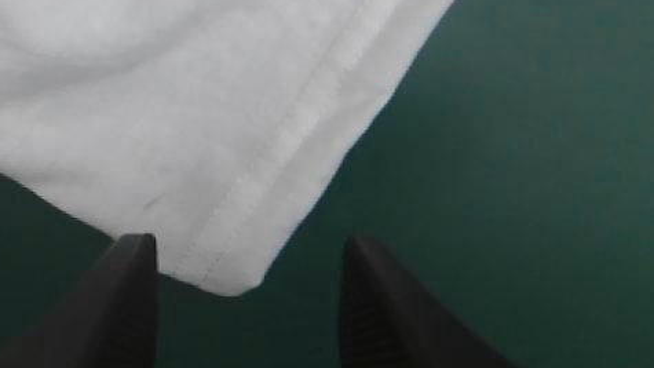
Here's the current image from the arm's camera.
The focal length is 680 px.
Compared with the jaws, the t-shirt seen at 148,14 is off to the left.
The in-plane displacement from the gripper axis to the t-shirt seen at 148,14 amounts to 2.6 centimetres left and 3.3 centimetres up.
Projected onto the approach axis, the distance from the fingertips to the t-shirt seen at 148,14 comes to 7.1 centimetres.
